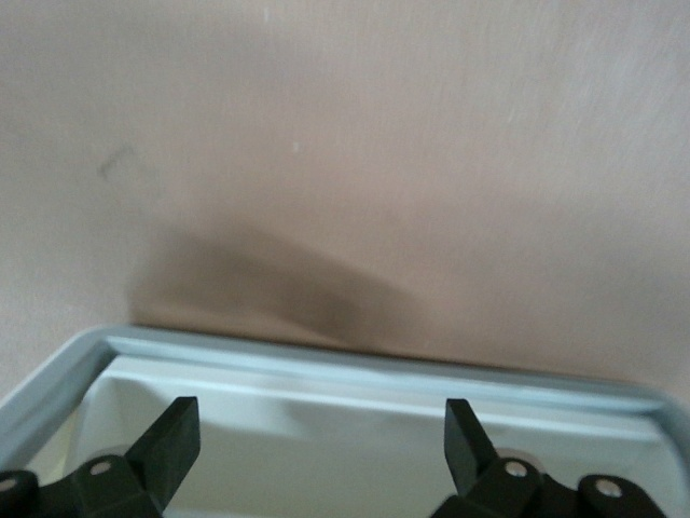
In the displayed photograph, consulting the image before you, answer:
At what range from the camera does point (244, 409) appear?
18.2 cm

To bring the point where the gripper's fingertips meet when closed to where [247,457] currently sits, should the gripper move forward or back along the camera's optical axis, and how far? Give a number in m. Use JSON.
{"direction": "forward", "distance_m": 0.030}

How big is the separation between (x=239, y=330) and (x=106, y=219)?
0.08 metres

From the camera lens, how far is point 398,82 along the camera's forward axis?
14.8 cm

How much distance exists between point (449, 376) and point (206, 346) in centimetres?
11.1

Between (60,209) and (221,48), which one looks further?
(60,209)

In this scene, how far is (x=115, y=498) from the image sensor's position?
0.09 meters

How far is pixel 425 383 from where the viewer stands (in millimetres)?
185

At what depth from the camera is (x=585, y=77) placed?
0.468 ft

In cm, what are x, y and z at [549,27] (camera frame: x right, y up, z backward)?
(6.6, 7.8, -13.7)

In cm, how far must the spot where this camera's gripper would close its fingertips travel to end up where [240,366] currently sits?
4.7

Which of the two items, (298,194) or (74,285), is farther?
(74,285)

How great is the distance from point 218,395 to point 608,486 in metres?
0.14

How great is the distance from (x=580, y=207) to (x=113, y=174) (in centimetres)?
18.7

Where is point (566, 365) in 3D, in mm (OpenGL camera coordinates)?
(103, -48, -197)

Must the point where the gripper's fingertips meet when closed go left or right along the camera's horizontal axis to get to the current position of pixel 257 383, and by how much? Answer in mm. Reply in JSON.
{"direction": "left", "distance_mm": 29}

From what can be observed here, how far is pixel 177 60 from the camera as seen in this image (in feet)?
0.49

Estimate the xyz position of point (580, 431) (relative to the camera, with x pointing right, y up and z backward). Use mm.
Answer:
(99, -71, -177)

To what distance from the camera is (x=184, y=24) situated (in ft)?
0.47

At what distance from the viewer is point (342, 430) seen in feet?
0.61

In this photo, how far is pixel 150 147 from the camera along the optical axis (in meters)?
0.16

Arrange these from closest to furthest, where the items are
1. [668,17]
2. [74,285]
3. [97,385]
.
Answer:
[668,17], [97,385], [74,285]

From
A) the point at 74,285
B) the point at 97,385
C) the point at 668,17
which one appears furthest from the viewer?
the point at 74,285

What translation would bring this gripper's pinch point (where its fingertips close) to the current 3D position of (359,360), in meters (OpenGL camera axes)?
(0.016, 0.017, -0.031)

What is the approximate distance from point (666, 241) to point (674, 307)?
3.3cm

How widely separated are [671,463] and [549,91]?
0.527ft

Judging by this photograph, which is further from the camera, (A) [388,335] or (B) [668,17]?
(A) [388,335]
